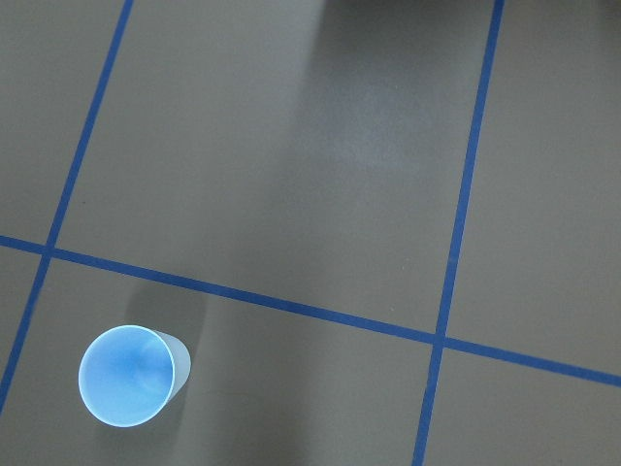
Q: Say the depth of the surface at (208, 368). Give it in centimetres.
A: approx. 43.4 centimetres
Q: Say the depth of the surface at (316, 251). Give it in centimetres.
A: approx. 45.4 centimetres
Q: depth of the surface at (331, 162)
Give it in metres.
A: approx. 0.471 metres
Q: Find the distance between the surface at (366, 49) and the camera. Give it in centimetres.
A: approx. 49.3 centimetres
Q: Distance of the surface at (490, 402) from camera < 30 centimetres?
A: nope
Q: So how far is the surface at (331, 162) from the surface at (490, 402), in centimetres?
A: approx. 28.3 centimetres
